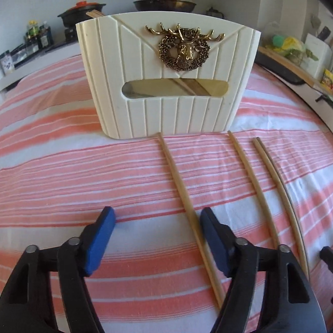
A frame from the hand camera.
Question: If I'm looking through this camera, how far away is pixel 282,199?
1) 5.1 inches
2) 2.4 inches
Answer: 1) 5.1 inches

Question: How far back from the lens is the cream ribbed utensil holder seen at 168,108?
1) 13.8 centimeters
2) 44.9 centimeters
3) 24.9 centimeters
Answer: 1) 13.8 centimeters

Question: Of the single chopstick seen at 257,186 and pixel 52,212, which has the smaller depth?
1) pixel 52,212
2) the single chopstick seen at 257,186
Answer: 1) pixel 52,212

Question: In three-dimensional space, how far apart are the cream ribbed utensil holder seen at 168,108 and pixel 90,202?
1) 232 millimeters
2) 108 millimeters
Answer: 2) 108 millimeters

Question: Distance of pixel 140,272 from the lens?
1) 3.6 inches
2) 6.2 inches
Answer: 1) 3.6 inches

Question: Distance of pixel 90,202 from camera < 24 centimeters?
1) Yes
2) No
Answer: 1) Yes

